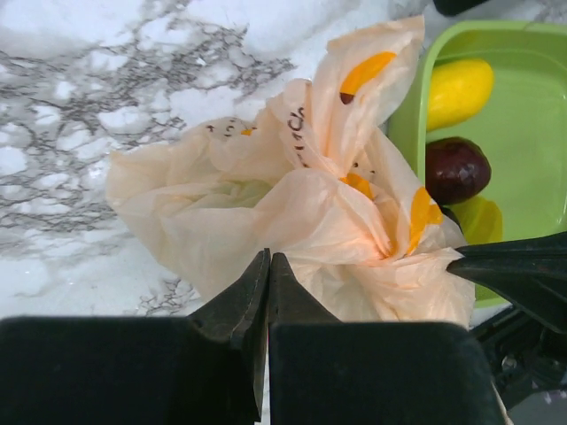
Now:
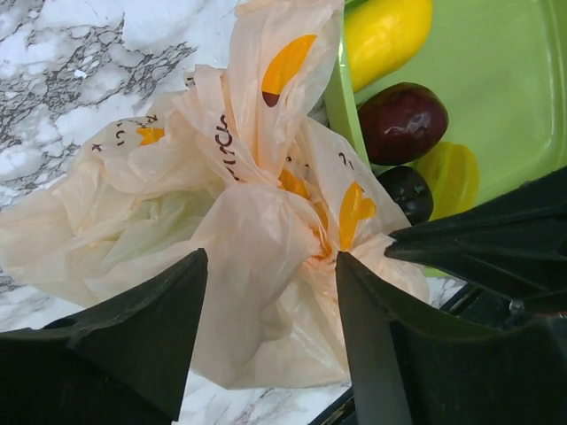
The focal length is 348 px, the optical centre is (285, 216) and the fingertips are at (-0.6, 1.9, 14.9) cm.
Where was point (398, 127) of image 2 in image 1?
[451, 172]
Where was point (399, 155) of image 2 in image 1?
[446, 196]
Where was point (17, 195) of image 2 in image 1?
[120, 148]
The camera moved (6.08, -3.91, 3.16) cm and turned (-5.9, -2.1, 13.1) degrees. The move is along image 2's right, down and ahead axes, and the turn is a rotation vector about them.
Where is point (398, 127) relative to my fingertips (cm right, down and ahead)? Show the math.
Same point in image 1: (451, 172)
Lens distortion: small
With the camera's turn undone = (451, 172) rotated by (5.9, 2.1, -13.1) degrees = (452, 94)
Disparity in x = 452 - 398 = 54 px
Pixels from centre = 452 - 285 = 167 px
Depth = (focal length * move right - pixels from centre * move ahead) / disparity = (348 * 6.08 - 167 * 3.16) / 54 = (2115.84 - 527.72) / 54 = 1588.12 / 54 = 29.4 cm
Right of the camera = (x - centre x) * depth / focal length = (398 - 285) * 29.4 / 348 = 9.5 cm
Down from the camera = (y - centre y) * depth / focal length = (127 - 216) * 29.4 / 348 = -7.5 cm
From the fingertips = (right, down, depth) - fingertips = (9.5, -7.5, 29.4) - (-0.6, 1.9, 14.9) = (10.1, -9.4, 14.5) cm
Between the fingers? no
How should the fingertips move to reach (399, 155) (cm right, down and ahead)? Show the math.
Same point in image 1: (446, 196)
Lens distortion: small
With the camera's turn undone = (446, 196) rotated by (5.9, 2.1, -13.1) degrees = (451, 120)
Disparity in x = 451 - 399 = 52 px
Pixels from centre = 451 - 285 = 166 px
Depth = (focal length * move right - pixels from centre * move ahead) / disparity = (348 * 6.08 - 166 * 3.16) / 52 = (2115.84 - 524.56) / 52 = 1591.28 / 52 = 30.6 cm
Right of the camera = (x - centre x) * depth / focal length = (399 - 285) * 30.6 / 348 = 10.0 cm
Down from the camera = (y - centre y) * depth / focal length = (155 - 216) * 30.6 / 348 = -5.4 cm
From the fingertips = (right, down, depth) - fingertips = (10.0, -5.4, 30.6) - (-0.6, 1.9, 14.9) = (10.6, -7.3, 15.7) cm
Between the fingers? no
